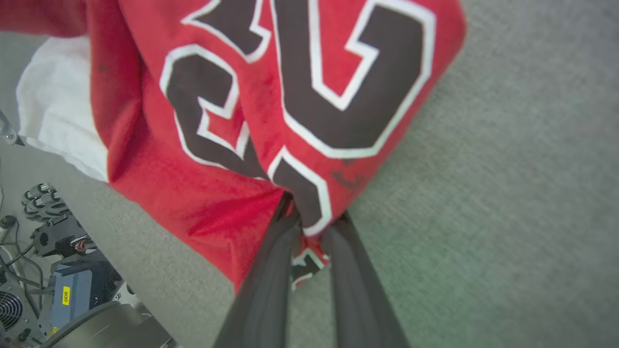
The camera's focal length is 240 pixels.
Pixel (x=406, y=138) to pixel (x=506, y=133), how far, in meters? About 0.038m.
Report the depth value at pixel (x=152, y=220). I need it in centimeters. That's 13.6cm.
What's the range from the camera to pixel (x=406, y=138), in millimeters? It's 99mm away.
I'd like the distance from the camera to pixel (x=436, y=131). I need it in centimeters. Roughly 9.7cm from the viewpoint.
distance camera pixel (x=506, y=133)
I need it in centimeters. About 9.2cm from the camera.
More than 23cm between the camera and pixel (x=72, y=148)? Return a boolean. false
